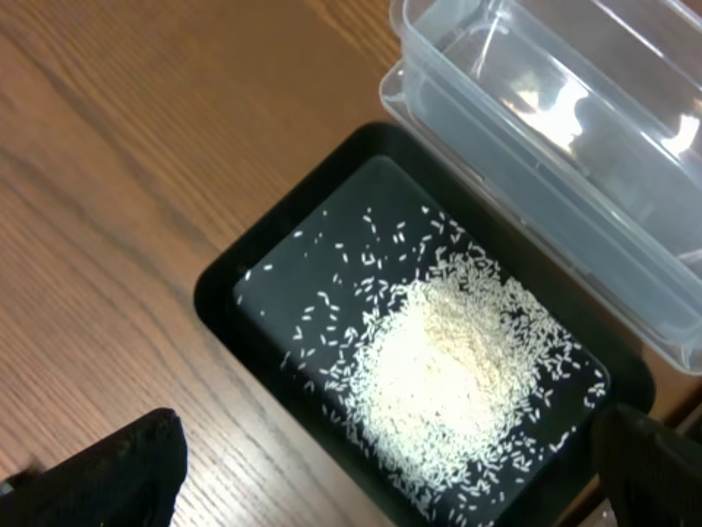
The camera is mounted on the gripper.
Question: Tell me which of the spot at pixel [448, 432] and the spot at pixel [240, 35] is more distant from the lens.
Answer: the spot at pixel [240, 35]

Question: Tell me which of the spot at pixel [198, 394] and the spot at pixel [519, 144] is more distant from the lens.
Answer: the spot at pixel [198, 394]

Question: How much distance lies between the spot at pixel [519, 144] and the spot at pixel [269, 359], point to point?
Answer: around 21.8 cm

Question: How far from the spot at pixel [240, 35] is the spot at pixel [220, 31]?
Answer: around 1.7 cm

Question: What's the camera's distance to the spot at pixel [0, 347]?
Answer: around 35.0 cm

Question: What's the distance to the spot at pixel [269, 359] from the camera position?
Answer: around 34.1 cm

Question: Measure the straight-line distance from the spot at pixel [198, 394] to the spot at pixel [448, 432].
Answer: around 17.7 cm

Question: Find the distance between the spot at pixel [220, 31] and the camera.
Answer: around 38.6 cm

